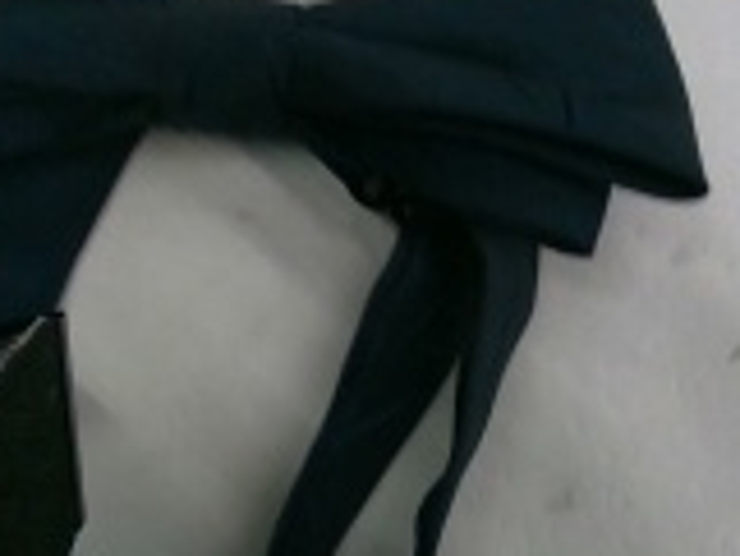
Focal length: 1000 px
The surface at (x=268, y=475) — depth, in cm?
Around 13 cm.

What distance separates the surface at (x=158, y=2) from the camera, in cm?
It's about 13 cm away.

How far from the surface at (x=668, y=296) is the surface at (x=480, y=20), in cm?
Just about 5 cm.

